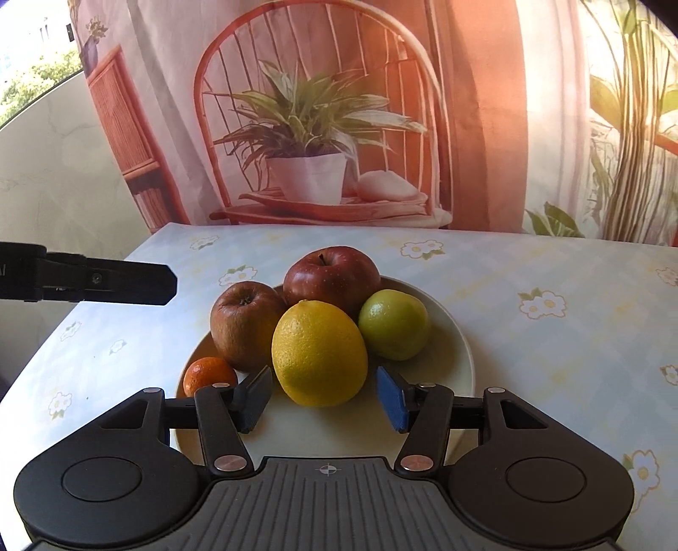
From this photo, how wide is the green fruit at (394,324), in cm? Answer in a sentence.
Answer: The real width of the green fruit at (394,324) is roughly 4.6 cm.
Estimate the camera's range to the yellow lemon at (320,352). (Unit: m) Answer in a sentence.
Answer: The yellow lemon at (320,352) sits 0.161 m from the camera.
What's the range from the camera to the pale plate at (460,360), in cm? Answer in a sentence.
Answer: The z-distance from the camera to the pale plate at (460,360) is 17.4 cm.
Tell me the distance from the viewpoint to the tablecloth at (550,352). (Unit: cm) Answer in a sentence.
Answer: From where the picture was taken, the tablecloth at (550,352) is about 18.1 cm away.
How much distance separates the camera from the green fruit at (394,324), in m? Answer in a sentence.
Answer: From the viewpoint of this photo, the green fruit at (394,324) is 0.184 m away.
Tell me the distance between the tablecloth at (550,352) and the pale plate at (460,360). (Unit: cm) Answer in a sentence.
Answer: From the tablecloth at (550,352) to the pale plate at (460,360) it is 8.1 cm.
